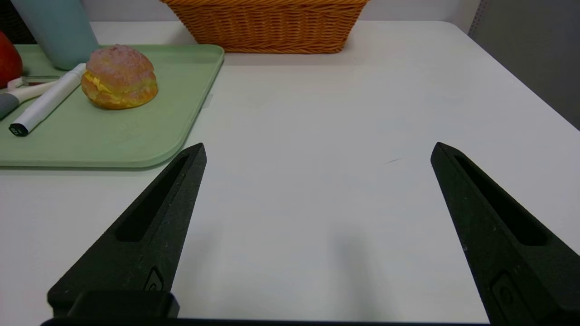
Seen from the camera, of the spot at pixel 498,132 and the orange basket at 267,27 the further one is the orange basket at 267,27.
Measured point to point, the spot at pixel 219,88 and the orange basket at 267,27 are 12.3 centimeters apart.
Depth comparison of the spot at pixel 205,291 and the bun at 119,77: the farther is the bun at 119,77.
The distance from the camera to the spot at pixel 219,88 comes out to 36.8 centimeters.
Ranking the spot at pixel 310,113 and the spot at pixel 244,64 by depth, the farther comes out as the spot at pixel 244,64.
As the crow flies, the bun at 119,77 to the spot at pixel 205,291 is 24.8 centimeters.
